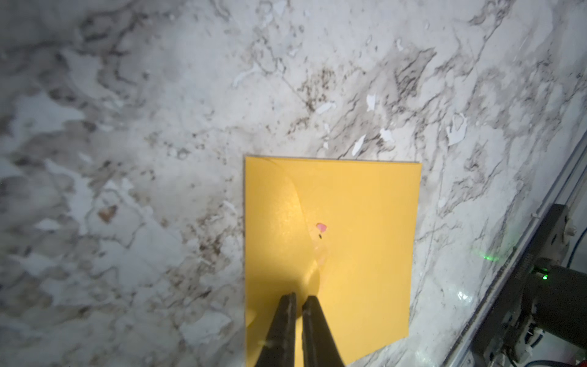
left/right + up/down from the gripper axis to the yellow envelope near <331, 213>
Right 1.6 centimeters and up 3.6 centimeters.

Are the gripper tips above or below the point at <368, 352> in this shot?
Above.

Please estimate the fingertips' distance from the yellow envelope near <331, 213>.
4.2 centimeters.

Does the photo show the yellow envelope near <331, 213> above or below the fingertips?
Above.

